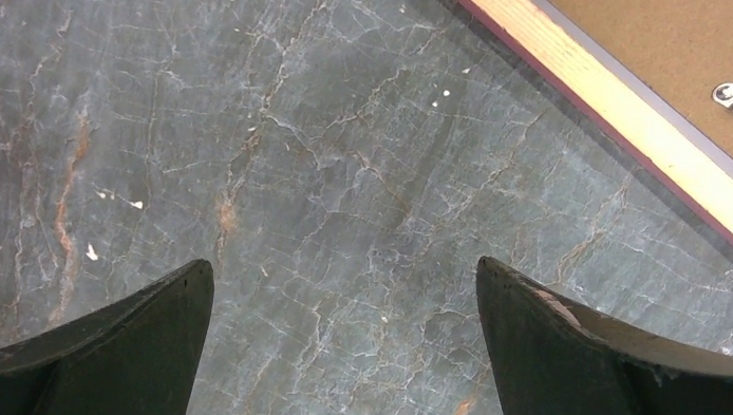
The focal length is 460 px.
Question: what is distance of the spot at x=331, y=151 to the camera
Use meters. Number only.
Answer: 0.237

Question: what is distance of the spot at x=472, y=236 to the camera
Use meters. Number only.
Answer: 0.232

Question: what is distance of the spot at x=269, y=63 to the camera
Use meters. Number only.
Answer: 0.234

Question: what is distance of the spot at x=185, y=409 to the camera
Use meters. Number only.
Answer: 0.121

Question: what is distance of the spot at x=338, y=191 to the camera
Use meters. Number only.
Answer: 0.240

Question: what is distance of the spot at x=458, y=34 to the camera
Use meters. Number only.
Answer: 0.217

